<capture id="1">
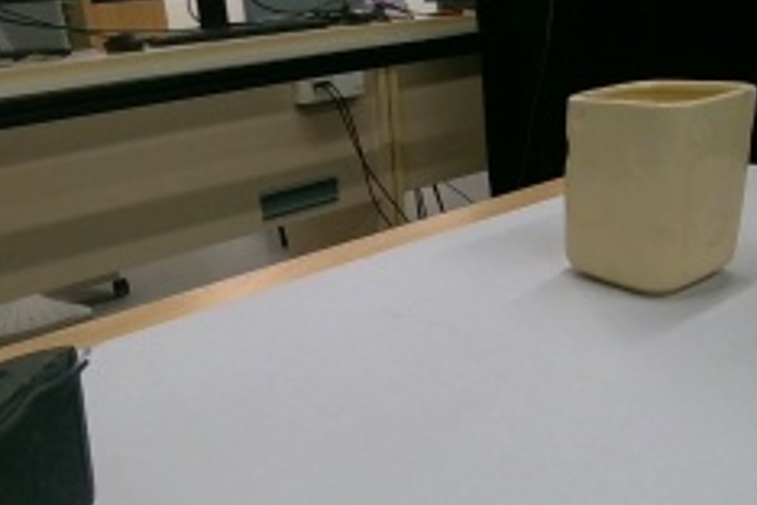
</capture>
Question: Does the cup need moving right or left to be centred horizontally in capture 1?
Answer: left

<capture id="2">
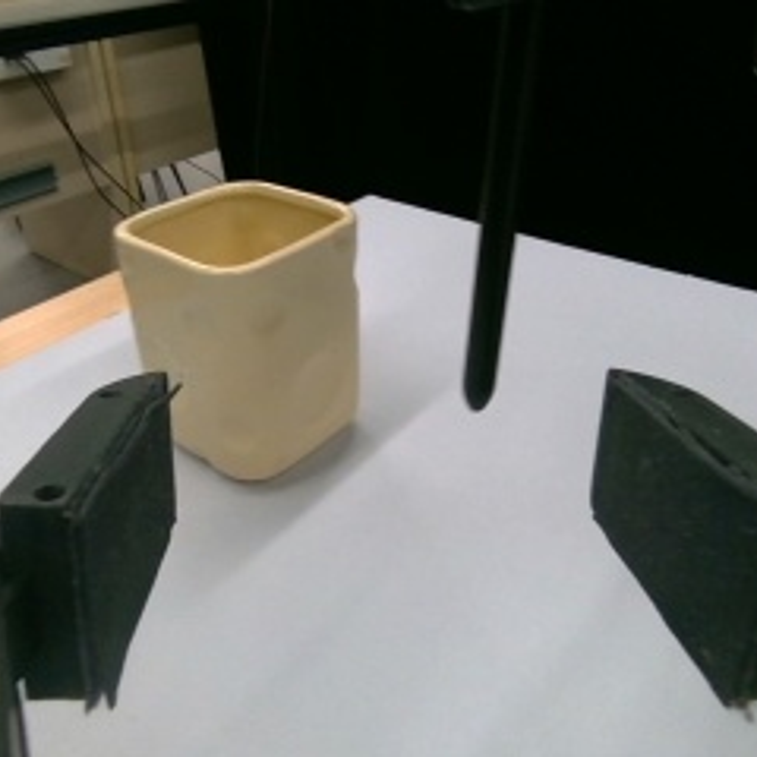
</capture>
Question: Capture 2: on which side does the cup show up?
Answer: left

